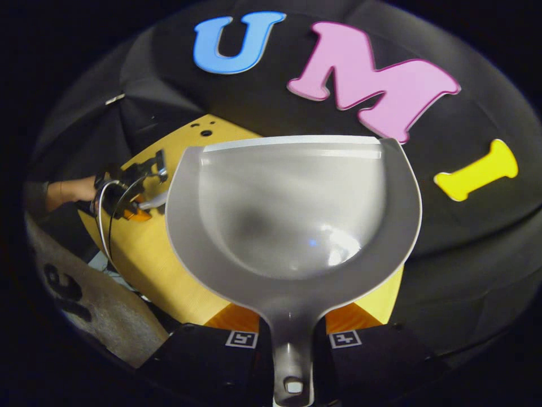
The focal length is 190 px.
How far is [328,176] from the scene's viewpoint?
0.488 feet

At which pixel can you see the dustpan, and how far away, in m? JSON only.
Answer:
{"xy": [292, 220], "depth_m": 0.150}

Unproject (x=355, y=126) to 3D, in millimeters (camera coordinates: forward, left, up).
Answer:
(416, -226, 245)

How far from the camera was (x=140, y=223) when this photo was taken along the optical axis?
1.388 feet

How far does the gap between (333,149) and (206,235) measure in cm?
14.1

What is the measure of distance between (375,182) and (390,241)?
0.203 feet

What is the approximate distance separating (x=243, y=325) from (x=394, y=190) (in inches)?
6.34

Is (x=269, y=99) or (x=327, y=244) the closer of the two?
(x=327, y=244)

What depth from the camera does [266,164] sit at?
6.18 inches

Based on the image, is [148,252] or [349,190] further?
[148,252]

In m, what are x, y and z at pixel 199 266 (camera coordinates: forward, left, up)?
(0.116, 0.052, -0.050)

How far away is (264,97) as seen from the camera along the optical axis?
1.626 feet

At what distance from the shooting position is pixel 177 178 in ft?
0.474

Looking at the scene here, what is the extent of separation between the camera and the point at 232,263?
141mm

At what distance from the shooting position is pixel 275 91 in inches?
17.80

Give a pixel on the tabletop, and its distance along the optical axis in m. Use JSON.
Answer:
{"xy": [153, 265], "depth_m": 0.380}

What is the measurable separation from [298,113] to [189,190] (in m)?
0.477

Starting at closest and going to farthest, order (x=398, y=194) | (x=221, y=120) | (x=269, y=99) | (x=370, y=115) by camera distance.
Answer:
(x=398, y=194) → (x=370, y=115) → (x=269, y=99) → (x=221, y=120)

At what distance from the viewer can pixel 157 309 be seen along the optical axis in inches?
12.47
